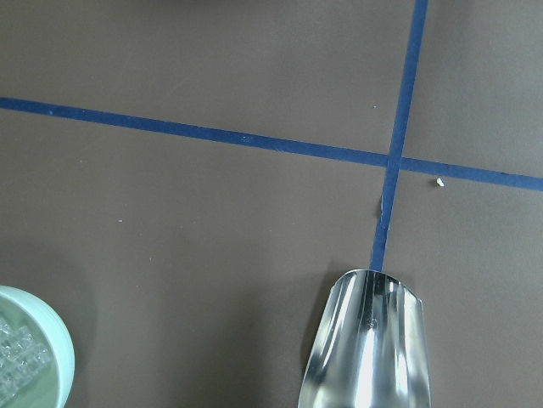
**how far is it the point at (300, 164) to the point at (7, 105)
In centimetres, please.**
25.3

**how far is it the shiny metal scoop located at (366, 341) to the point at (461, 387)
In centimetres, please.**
9.4

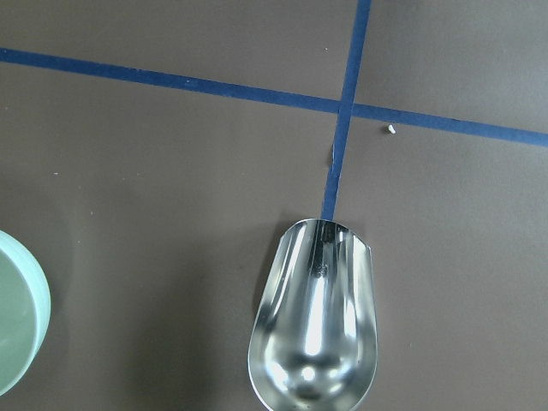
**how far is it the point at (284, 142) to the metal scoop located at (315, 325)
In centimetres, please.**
14.3

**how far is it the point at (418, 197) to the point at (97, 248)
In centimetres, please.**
26.0

